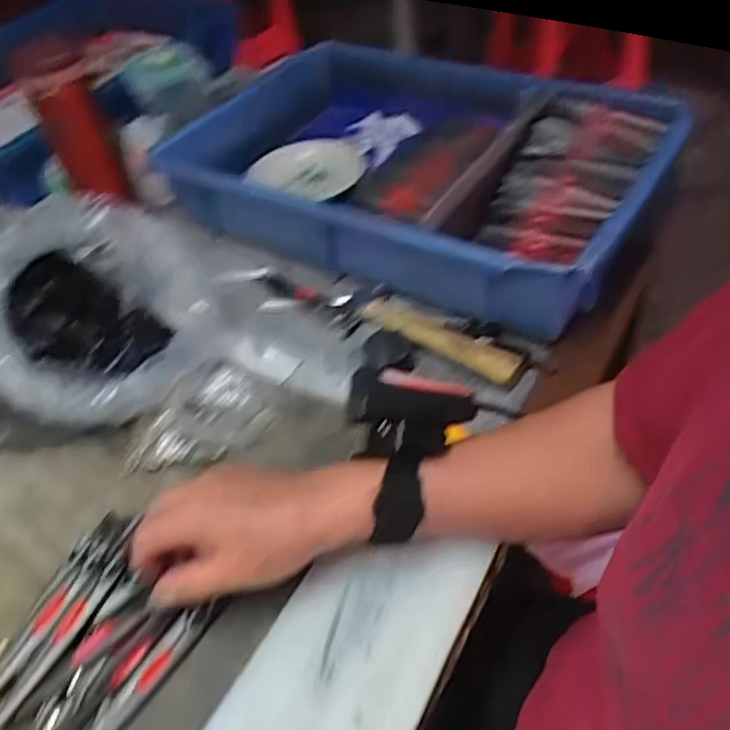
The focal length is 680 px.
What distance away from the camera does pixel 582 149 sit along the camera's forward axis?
2.024ft

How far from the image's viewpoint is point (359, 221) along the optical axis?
1.851 ft

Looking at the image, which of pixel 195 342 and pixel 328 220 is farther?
pixel 328 220

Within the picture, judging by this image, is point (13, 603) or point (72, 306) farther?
point (72, 306)

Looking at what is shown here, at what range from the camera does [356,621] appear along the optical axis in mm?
378

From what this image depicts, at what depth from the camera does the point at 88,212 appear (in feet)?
1.762

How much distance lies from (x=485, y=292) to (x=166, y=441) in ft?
0.832

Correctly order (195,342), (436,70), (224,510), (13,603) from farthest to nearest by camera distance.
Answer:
1. (436,70)
2. (195,342)
3. (13,603)
4. (224,510)

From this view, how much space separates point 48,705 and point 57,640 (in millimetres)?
33

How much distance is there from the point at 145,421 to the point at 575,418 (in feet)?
0.972

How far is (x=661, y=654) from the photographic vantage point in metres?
0.241

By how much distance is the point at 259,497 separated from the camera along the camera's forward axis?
36.9 centimetres

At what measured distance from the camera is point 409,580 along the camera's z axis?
39.4 centimetres

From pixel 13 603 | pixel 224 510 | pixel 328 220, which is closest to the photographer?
pixel 224 510

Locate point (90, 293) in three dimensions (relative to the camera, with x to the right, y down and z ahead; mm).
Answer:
(-219, -57, 540)

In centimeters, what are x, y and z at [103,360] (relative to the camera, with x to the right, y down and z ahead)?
(-20.8, -0.4, 53.8)

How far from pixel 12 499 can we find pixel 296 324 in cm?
24.9

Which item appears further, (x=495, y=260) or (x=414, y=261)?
(x=414, y=261)

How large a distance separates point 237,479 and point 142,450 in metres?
0.137

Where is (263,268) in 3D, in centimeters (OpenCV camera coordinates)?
(-9.5, -9.0, 63.3)

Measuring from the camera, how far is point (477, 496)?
0.377m

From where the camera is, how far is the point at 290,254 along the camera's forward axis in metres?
0.663

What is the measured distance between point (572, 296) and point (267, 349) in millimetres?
244
